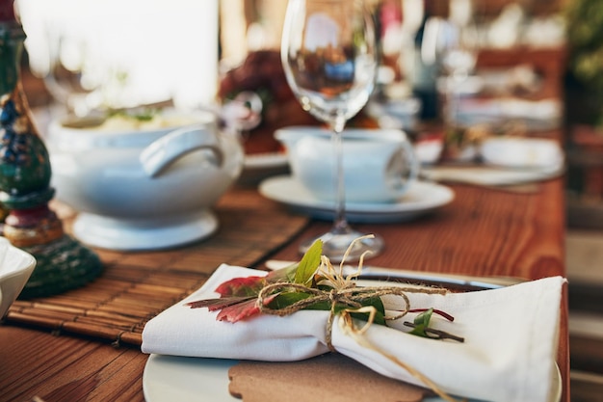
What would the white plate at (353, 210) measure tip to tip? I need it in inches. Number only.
8.5
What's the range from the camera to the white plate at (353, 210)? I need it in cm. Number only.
104.8
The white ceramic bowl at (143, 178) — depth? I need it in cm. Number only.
94.1
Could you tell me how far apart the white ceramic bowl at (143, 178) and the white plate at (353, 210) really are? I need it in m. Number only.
0.243
